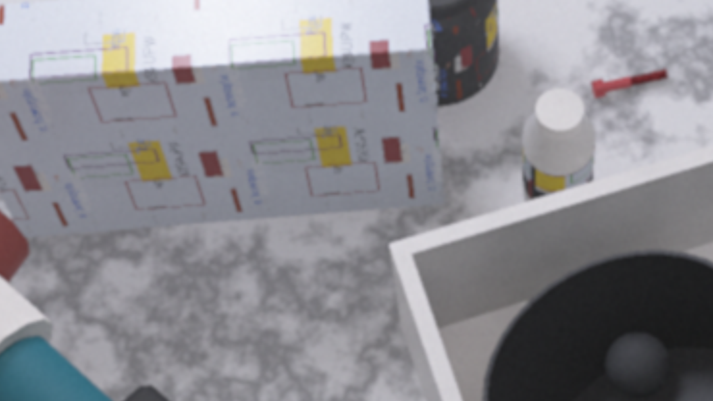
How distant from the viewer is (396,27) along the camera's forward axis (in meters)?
1.082

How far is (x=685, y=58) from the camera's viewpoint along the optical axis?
1282 mm

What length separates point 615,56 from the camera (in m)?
1.287

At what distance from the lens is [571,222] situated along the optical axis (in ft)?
3.685

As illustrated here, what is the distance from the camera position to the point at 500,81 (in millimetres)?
1285

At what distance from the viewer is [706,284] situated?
1092mm

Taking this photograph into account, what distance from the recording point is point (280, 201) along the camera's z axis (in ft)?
4.034
